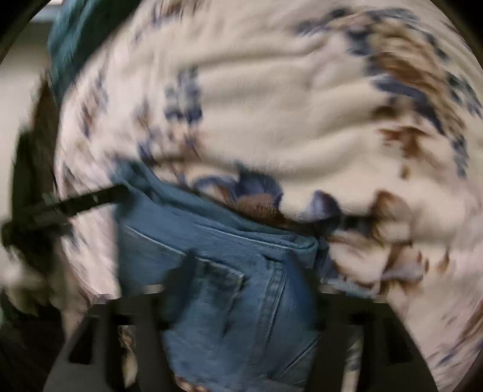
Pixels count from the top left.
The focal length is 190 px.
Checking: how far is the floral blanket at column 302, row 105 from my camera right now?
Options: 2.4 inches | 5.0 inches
5.0 inches
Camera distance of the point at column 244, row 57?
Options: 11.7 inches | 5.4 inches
5.4 inches
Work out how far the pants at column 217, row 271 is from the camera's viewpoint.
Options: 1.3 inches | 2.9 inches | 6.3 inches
6.3 inches
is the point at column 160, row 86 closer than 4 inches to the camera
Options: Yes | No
No
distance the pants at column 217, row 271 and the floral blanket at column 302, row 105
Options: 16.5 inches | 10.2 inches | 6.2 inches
6.2 inches
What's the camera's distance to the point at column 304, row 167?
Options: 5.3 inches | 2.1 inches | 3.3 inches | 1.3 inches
5.3 inches
